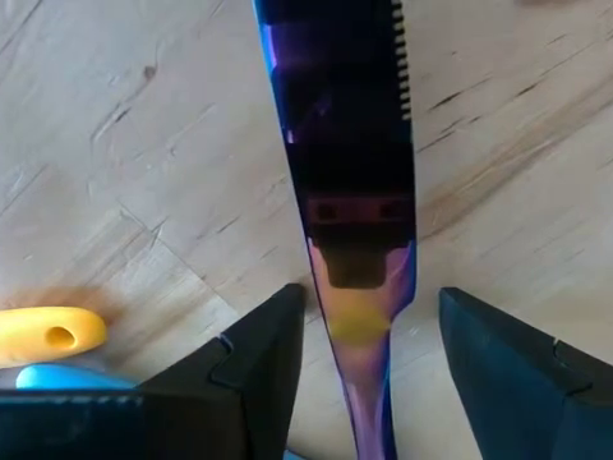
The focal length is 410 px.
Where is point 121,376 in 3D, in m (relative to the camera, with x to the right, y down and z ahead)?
(-0.049, 0.039, 0.113)

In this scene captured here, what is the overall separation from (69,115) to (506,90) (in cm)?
8.2

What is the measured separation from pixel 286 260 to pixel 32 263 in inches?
2.33

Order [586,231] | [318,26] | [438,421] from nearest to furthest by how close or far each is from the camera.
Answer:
1. [318,26]
2. [586,231]
3. [438,421]

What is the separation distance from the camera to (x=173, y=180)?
86 mm

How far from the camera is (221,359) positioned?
2.64 inches

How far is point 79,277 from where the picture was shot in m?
0.099

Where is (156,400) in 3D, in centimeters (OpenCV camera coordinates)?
(-1.3, 1.5, 3.8)

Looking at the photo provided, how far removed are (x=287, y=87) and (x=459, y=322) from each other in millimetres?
60

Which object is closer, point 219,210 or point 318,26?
point 318,26

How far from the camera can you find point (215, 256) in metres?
0.093

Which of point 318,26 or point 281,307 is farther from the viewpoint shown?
point 281,307

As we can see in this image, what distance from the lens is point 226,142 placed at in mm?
81

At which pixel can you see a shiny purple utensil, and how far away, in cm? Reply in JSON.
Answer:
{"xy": [342, 128], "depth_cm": 6.8}

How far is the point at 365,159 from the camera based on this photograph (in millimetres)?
70

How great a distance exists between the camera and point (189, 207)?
0.290 feet

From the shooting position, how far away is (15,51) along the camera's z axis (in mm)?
77

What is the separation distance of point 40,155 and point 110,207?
16 mm
